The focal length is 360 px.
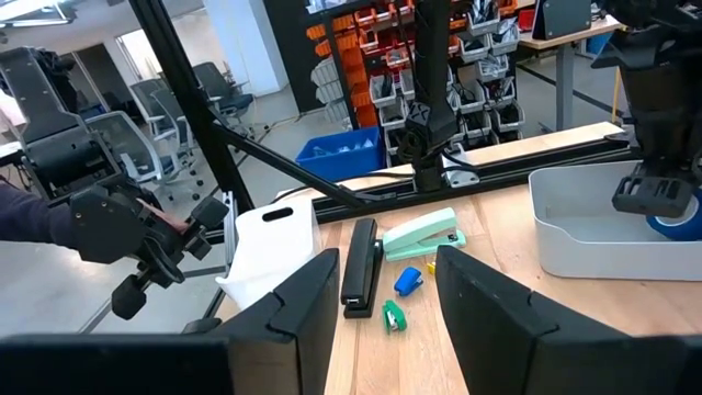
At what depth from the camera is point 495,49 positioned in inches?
76.75

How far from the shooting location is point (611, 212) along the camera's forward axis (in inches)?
18.90

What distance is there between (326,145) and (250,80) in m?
2.891

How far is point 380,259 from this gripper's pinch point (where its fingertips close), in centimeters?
43.1

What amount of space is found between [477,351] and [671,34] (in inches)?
14.39

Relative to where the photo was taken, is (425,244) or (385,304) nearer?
(385,304)

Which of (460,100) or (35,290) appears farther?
(35,290)

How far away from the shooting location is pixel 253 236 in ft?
1.939

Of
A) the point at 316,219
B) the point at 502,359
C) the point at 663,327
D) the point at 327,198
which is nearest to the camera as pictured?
the point at 502,359

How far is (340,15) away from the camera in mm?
2370

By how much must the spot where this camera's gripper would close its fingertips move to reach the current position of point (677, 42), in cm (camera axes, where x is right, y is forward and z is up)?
(26.2, 18.7, 15.1)

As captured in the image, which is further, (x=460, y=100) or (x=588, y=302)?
(x=460, y=100)

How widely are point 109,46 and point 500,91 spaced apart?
4.450 metres

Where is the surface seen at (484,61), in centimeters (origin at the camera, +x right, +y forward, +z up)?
(75.3, 202.0, 79.1)

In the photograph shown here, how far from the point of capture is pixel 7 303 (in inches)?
101.15

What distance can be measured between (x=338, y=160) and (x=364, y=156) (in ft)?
0.571

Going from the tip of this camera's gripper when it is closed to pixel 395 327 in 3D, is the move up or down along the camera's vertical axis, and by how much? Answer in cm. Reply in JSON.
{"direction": "down", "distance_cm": 13.1}

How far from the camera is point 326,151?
8.365 feet

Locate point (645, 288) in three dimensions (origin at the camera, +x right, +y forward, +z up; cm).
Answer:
(31.6, 38.0, -9.4)

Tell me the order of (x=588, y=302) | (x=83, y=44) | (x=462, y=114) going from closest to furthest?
(x=588, y=302), (x=462, y=114), (x=83, y=44)

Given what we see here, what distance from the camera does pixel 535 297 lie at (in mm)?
71

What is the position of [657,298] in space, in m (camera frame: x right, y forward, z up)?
(0.317, 0.365, -0.102)

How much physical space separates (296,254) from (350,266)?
0.243 feet

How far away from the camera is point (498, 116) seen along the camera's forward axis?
7.039 ft

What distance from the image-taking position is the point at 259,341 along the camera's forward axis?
0.138ft

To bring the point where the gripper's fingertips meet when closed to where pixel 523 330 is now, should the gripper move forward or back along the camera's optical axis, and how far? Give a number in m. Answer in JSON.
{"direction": "back", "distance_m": 0.049}

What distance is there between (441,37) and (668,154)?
0.301m
